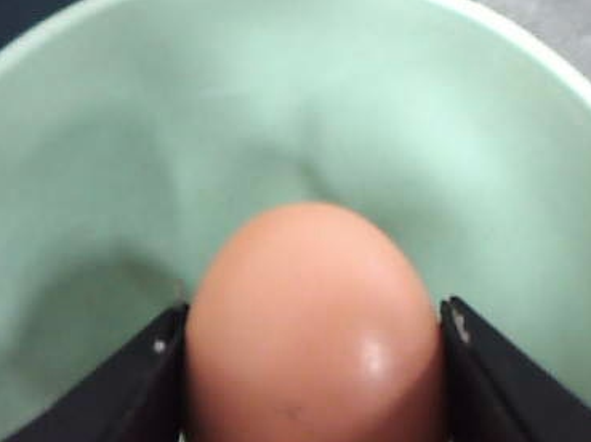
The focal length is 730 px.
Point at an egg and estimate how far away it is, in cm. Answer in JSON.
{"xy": [317, 415], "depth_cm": 9.3}
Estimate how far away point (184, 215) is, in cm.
16.5
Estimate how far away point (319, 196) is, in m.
0.173
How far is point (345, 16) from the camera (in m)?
0.139
